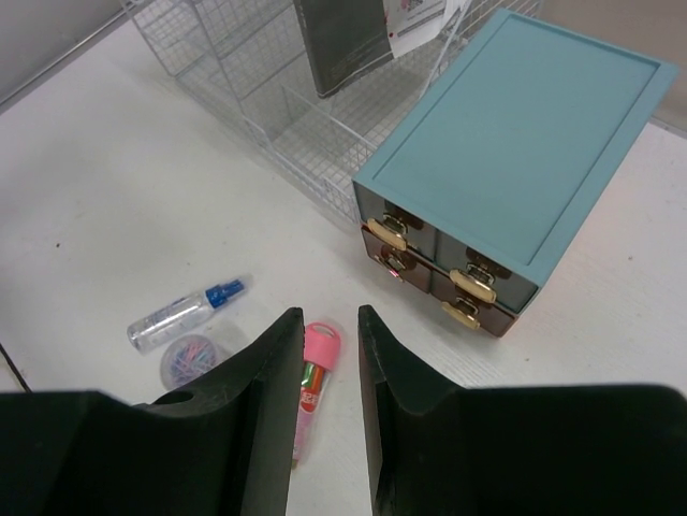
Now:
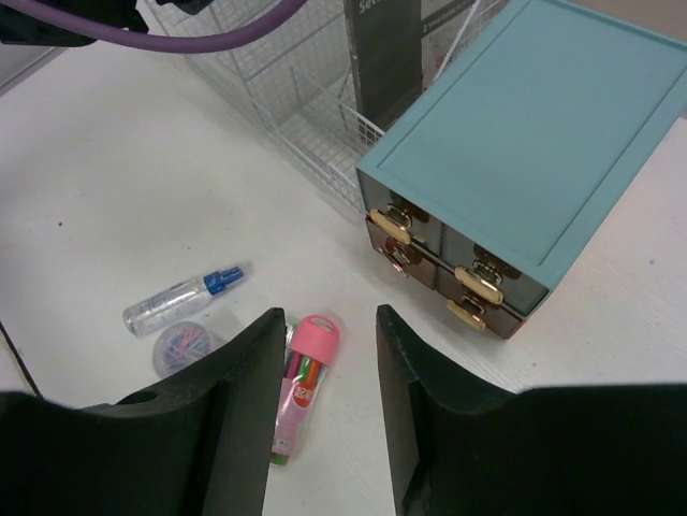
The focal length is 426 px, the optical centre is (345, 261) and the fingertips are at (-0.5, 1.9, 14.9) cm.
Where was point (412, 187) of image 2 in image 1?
[406, 196]
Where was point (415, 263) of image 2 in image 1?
[410, 269]
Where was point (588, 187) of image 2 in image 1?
[569, 190]
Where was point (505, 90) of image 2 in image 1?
[487, 104]
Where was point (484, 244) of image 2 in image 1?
[476, 247]
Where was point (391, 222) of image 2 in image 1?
[387, 230]
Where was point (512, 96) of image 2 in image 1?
[494, 109]
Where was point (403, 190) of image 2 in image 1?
[397, 200]
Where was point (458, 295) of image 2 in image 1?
[453, 296]
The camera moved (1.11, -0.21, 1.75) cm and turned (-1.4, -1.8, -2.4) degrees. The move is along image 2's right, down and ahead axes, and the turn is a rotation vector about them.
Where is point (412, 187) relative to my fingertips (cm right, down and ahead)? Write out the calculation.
Same point in image 1: (406, 196)
Lens distortion: small
With the camera's turn undone = (406, 196) rotated by (1.4, 1.8, 2.4) degrees = (423, 188)
Disparity in x = 423 − 412 = 11 px
Pixels from centre = 423 − 345 = 78 px
Depth = (focal length × move right − pixels from centre × move ahead) ÷ disparity = (426 × 1.11 − 78 × 1.75) ÷ 11 = (472.86 − 136.5) ÷ 11 = 336.36 ÷ 11 = 30.6 cm
Right of the camera = (x − centre x) × depth ÷ focal length = (412 − 345) × 30.6 ÷ 426 = 4.8 cm
Down from the camera = (y − centre y) × depth ÷ focal length = (187 − 261) × 30.6 ÷ 426 = -5.3 cm
Offset = (right, down, depth) − fingertips = (4.8, -5.3, 30.6) − (-0.5, 1.9, 14.9) = (5.3, -7.2, 15.7) cm
Would the fingertips close on that exact spot? no
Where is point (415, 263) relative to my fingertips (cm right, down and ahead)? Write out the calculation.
Same point in image 1: (410, 269)
Lens distortion: small, but the shift is too small to rely on once the turn is undone
Depth by eye ≈ 39.1 cm
Right of the camera = (x − centre x) × depth ÷ focal length = (415 − 345) × 39.1 ÷ 426 = 6.4 cm
Down from the camera = (y − centre y) × depth ÷ focal length = (263 − 261) × 39.1 ÷ 426 = 0.2 cm
Offset = (right, down, depth) − fingertips = (6.4, 0.2, 39.1) − (-0.5, 1.9, 14.9) = (6.9, -1.7, 24.2) cm
Would the fingertips close on that exact spot? no
